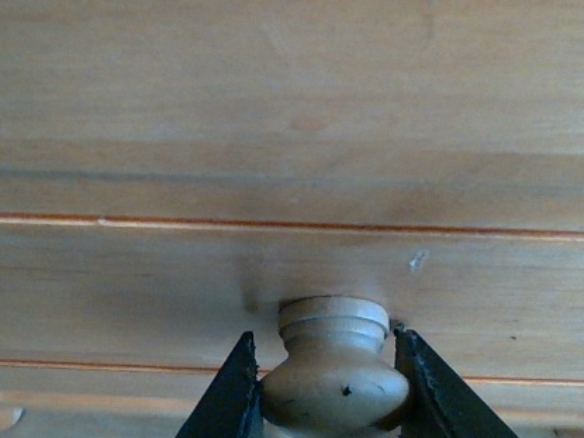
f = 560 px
the spot at x=239, y=328 depth from viewpoint: 4.0 in.
the spot at x=27, y=320 distance from viewpoint: 3.9 in.
greater camera distance (the spot at x=149, y=223, the spot at x=27, y=366): The spot at x=27, y=366.
the spot at x=128, y=230 distance from viewpoint: 2.7 in.
the spot at x=144, y=247 camera range: 2.8 in.
line length the spot at x=144, y=247 to the spot at x=239, y=328: 1.4 in.
the spot at x=149, y=223 distance from the spot at x=451, y=196: 1.4 in.
